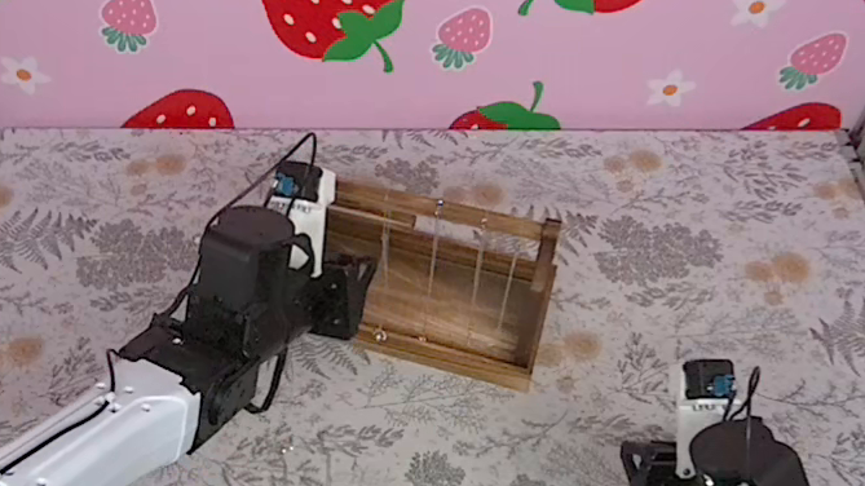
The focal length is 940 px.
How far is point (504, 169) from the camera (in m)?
1.210
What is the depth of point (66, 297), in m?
1.085
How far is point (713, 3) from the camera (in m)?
1.130
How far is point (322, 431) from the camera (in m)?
0.975
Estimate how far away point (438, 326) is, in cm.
104.7
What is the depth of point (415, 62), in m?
1.194
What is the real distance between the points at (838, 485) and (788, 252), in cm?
29.9
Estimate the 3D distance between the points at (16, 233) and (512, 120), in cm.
65.2
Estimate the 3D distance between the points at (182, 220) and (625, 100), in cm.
59.0
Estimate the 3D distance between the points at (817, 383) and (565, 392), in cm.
27.0
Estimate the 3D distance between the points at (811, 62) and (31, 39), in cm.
96.8
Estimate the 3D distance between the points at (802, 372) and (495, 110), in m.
0.490
